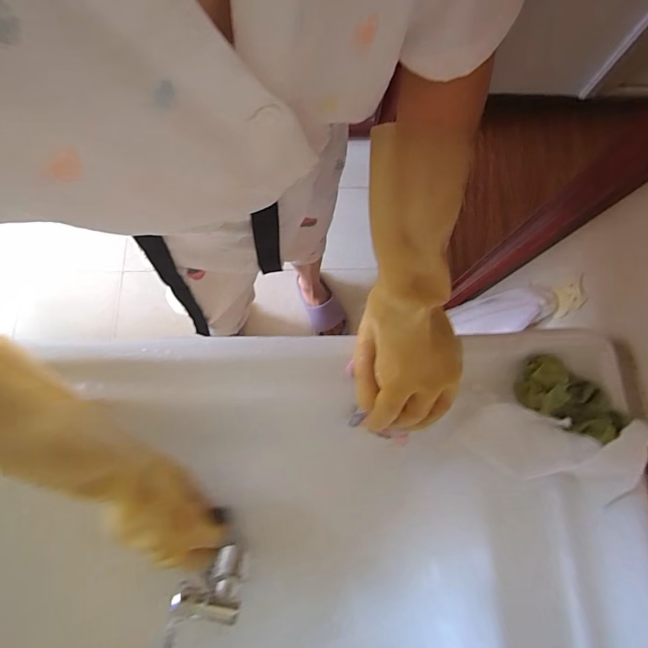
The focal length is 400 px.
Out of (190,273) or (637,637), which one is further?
(190,273)

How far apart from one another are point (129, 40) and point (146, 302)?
4.072 feet

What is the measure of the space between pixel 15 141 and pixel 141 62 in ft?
0.23

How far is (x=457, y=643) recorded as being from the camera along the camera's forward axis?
39.2cm

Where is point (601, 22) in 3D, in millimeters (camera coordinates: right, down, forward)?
(751, -818, 1015)

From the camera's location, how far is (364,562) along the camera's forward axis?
0.46 m

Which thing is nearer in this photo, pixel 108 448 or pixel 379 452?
pixel 108 448

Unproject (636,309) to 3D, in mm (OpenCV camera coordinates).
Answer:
(295, -16, 376)

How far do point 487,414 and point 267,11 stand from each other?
1.232 feet

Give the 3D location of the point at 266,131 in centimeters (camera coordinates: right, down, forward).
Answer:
(-3.9, -13.4, 26.6)

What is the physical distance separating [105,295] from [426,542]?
1.15m

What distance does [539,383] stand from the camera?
1.223 feet

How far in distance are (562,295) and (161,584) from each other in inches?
25.05

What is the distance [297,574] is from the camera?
0.47 meters

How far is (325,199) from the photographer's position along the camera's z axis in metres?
0.62

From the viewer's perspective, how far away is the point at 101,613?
50.8 cm

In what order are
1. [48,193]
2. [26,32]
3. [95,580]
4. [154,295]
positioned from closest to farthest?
[26,32] → [48,193] → [95,580] → [154,295]

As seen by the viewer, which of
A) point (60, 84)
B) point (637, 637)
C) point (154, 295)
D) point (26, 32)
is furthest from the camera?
point (154, 295)

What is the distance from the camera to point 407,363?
13.54 inches

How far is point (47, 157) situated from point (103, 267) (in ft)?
3.76

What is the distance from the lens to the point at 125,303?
4.136 ft

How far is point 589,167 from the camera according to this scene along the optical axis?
0.44 m

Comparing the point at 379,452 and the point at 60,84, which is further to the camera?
the point at 379,452
